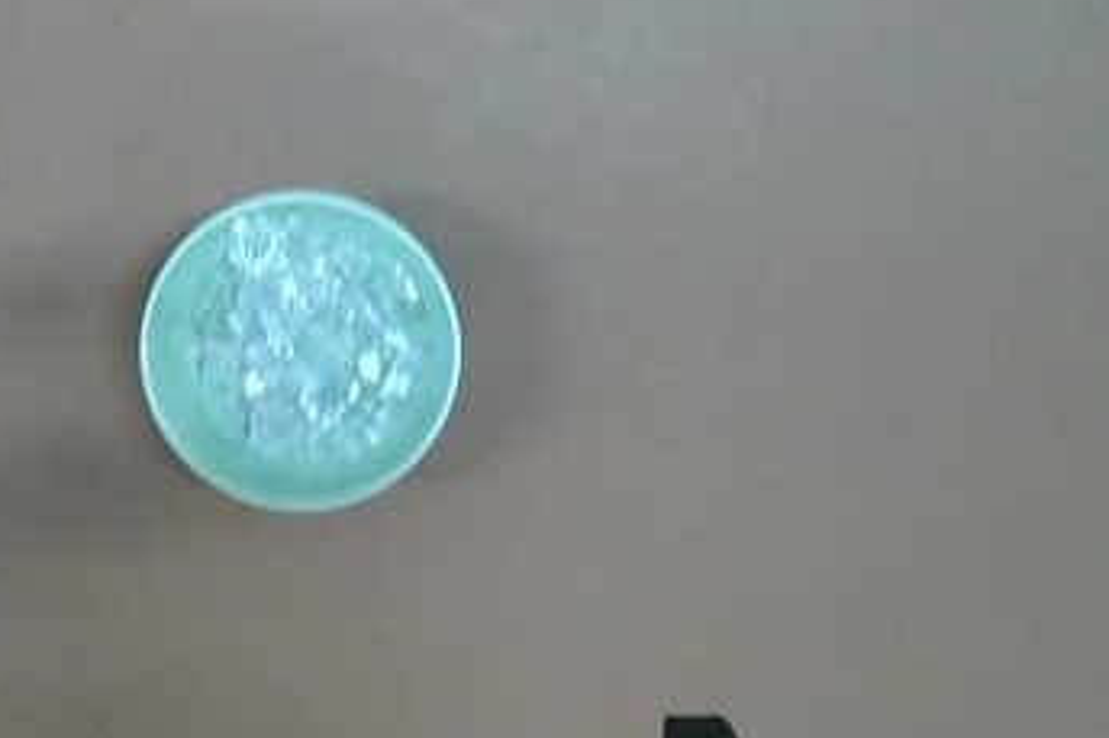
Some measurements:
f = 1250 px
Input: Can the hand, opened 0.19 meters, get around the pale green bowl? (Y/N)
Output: Y
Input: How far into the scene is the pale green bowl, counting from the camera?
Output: 0.549 meters
